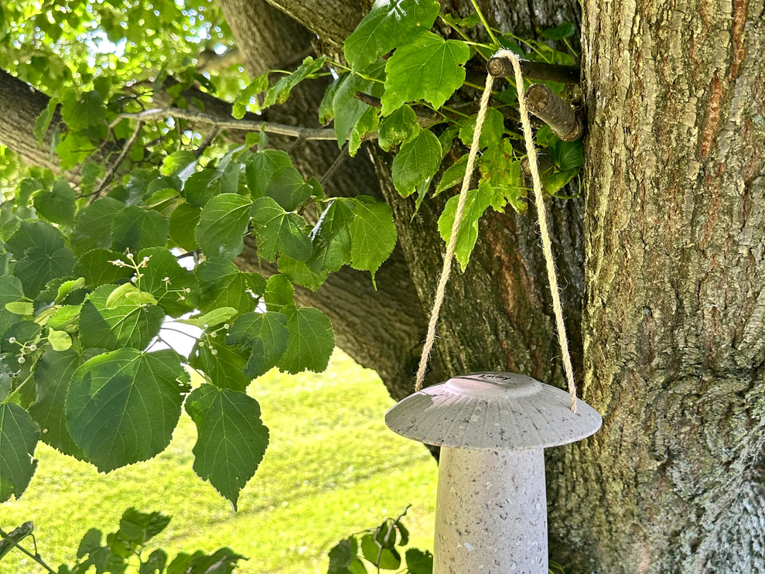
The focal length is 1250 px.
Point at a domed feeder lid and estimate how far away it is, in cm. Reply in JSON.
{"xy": [492, 413], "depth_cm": 89.9}
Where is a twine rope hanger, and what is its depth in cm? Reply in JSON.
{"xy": [542, 226], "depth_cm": 87.0}
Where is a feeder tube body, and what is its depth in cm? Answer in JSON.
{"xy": [489, 570], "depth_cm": 99.8}
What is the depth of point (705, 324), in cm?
105.3
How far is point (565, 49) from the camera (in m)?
1.10
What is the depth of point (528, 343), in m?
1.18
